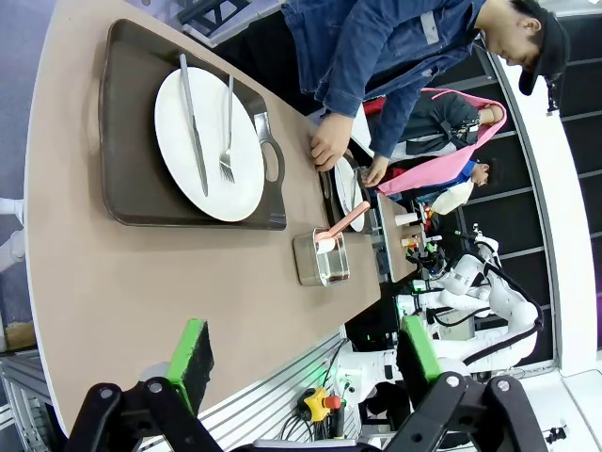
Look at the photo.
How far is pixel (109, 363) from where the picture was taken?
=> 0.298 metres.
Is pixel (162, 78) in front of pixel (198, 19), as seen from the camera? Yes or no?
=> Yes.
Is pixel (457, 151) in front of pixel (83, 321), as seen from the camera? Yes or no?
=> No.
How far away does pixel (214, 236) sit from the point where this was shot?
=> 0.502 metres.
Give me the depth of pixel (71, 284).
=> 0.280 metres.
